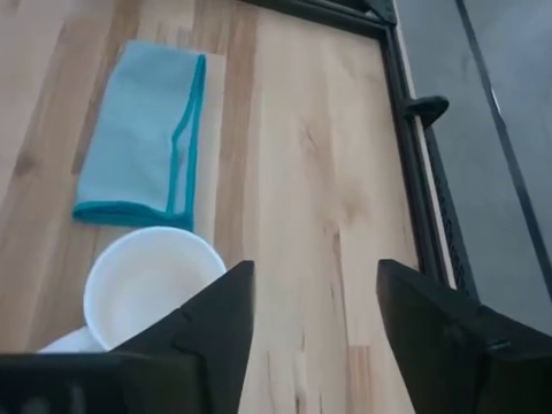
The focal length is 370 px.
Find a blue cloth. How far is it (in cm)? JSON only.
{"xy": [137, 177], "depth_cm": 32.9}
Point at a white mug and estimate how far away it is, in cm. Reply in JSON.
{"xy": [160, 263], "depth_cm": 25.7}
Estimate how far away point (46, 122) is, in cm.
34.4
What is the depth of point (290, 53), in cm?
48.6
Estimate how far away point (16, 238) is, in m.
0.30
